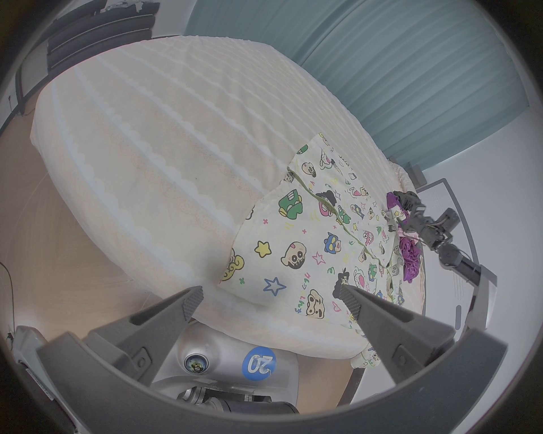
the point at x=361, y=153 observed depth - 60.5 cm
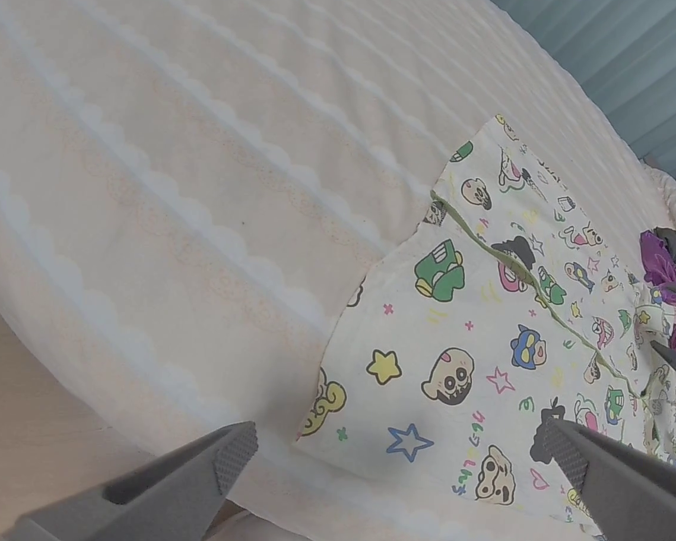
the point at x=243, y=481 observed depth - 15.0 cm
